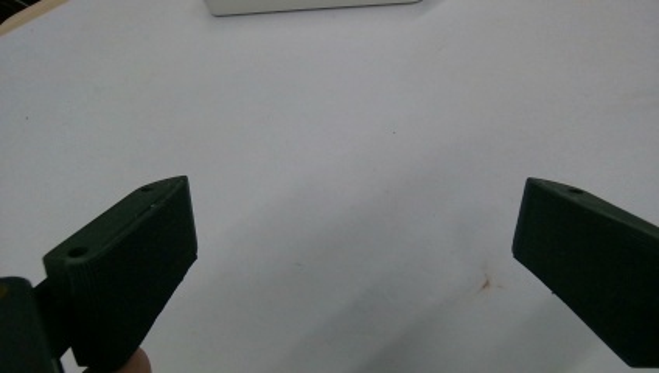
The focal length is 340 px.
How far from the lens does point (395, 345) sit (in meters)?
0.13

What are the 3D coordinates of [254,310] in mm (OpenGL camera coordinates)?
(-33, -53, -145)

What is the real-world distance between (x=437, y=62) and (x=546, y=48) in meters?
0.06

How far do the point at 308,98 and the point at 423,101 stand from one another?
6.5 cm

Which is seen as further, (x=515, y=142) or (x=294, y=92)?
(x=294, y=92)

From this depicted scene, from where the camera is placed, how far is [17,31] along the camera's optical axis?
31.4 centimetres

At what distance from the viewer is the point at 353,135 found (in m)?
0.18

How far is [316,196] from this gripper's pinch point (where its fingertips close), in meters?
0.06

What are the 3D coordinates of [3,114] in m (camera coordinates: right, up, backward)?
(-0.247, 0.055, -0.254)

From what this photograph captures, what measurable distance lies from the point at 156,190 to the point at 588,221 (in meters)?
0.10

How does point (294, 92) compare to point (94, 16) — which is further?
point (94, 16)

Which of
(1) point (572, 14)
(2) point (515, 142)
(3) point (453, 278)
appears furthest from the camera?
(1) point (572, 14)

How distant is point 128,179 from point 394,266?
16.0 centimetres

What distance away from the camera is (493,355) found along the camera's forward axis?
0.12 metres

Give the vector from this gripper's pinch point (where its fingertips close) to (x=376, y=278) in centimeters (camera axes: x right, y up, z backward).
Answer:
(1.0, -3.7, -2.9)

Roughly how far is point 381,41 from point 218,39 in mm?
120

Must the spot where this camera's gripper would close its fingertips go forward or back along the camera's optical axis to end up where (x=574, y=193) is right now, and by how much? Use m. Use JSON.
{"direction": "back", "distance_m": 0.031}

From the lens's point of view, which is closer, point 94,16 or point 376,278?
point 376,278

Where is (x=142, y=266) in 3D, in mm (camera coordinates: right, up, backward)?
(-39, -17, -71)

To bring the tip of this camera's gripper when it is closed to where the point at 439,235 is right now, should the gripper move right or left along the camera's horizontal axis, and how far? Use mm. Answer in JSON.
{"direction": "right", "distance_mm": 37}

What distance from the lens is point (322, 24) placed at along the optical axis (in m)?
0.23

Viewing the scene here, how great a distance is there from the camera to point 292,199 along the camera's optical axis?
0.17m

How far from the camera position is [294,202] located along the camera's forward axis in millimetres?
166

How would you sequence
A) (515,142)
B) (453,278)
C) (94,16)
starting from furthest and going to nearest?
(94,16), (515,142), (453,278)

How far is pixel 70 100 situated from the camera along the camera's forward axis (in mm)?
246

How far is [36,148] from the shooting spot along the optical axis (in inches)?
8.94

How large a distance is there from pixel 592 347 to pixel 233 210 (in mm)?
156
